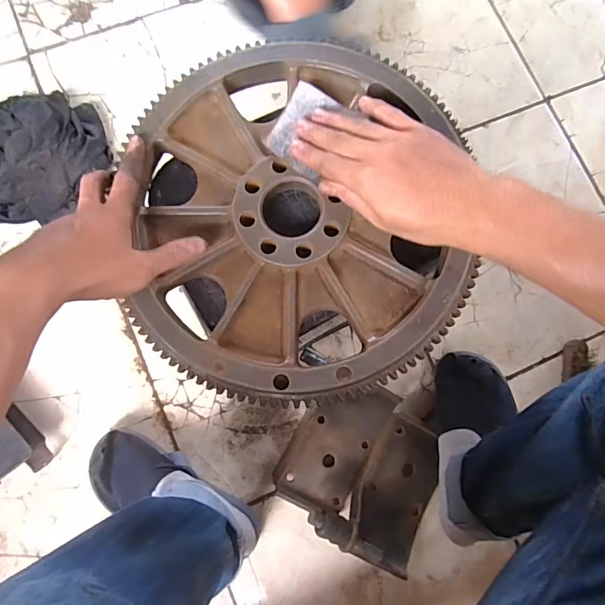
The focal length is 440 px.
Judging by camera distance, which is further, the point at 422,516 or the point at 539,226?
the point at 422,516

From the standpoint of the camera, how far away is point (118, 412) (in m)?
0.640

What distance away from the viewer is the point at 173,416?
0.645 meters

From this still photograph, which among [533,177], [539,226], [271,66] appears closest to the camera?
[539,226]

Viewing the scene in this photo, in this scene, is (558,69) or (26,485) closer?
(26,485)

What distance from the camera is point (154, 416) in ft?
2.110

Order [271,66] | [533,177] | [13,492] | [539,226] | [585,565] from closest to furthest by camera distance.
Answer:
1. [539,226]
2. [585,565]
3. [271,66]
4. [13,492]
5. [533,177]

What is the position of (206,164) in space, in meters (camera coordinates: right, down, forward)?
(-0.083, -0.120, 0.382)

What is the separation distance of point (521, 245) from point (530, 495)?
28.9 cm

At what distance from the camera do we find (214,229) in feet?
1.244

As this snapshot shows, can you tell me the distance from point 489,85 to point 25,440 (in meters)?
0.920

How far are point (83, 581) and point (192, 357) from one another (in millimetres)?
160

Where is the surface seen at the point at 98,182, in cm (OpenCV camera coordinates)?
(-16.6, -9.8, 35.8)

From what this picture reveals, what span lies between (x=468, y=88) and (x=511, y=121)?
9.6 centimetres

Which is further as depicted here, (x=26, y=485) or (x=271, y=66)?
(x=26, y=485)

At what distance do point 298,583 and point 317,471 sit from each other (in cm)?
15.6

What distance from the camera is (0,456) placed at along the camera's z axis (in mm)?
581

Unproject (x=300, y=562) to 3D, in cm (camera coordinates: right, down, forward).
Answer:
(-0.3, 36.9, 62.2)

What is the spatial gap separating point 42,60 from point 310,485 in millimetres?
803

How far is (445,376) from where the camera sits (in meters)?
0.642

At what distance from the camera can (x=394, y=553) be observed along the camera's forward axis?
621 millimetres

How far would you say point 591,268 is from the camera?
25.6 cm

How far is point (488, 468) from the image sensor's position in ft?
1.599
